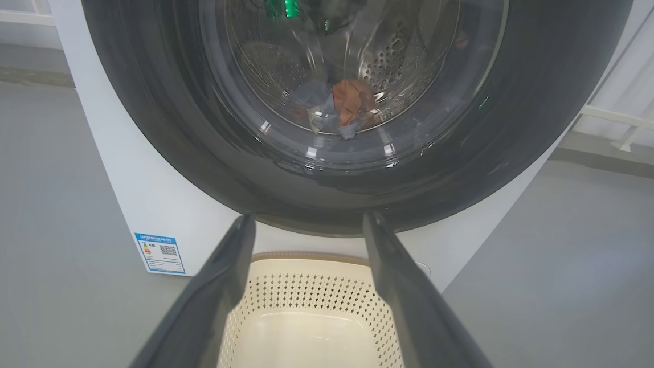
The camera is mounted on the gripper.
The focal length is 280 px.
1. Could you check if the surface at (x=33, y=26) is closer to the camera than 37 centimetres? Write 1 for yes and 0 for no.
0
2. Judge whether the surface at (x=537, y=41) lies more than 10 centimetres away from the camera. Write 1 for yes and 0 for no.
1
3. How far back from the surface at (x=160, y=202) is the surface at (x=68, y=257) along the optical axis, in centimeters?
12.3 centimetres
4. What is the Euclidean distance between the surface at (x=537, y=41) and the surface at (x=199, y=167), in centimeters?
36.4 centimetres
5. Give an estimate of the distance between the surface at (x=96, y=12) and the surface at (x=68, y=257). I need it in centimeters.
53.2 centimetres
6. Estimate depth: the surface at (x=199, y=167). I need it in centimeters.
31.2 centimetres
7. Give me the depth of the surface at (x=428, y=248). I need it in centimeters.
47.1 centimetres
